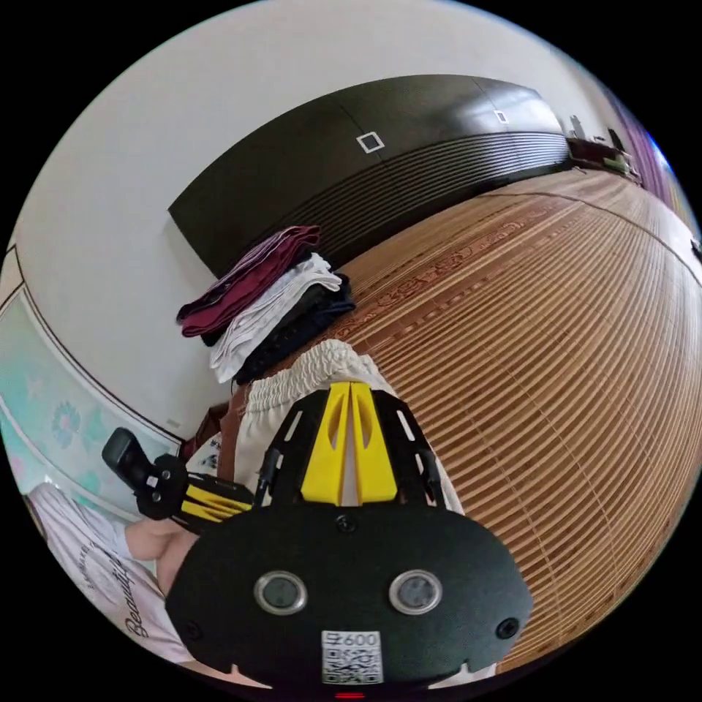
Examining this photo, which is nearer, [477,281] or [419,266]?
[477,281]

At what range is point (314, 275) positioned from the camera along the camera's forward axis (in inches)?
24.87

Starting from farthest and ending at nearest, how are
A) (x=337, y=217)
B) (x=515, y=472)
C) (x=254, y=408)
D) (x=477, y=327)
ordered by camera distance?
(x=337, y=217), (x=254, y=408), (x=477, y=327), (x=515, y=472)

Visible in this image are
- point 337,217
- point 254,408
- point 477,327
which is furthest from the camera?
point 337,217

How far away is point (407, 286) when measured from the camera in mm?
604

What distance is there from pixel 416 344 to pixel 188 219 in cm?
158.5

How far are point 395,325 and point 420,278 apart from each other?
20.8 centimetres

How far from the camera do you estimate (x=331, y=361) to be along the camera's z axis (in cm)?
43.9

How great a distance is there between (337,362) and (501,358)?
0.323 metres

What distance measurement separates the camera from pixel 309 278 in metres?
0.627

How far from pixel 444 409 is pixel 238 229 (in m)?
1.446

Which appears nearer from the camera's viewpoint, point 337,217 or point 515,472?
point 515,472

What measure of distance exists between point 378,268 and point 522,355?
681 mm

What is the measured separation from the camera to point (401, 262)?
73.9 centimetres

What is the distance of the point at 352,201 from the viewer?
3.421 ft

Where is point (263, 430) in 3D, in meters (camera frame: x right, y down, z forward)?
(-0.202, 0.171, 0.461)

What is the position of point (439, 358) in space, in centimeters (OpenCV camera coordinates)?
(18.8, -0.2, 39.4)

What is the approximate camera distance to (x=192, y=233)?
99.3 cm

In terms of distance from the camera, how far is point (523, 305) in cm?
34.0

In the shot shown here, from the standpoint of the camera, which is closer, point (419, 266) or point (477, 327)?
point (477, 327)

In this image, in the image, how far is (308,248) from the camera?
663 millimetres

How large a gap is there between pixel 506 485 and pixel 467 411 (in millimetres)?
134

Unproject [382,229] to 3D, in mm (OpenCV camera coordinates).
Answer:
(223, -816, 1141)
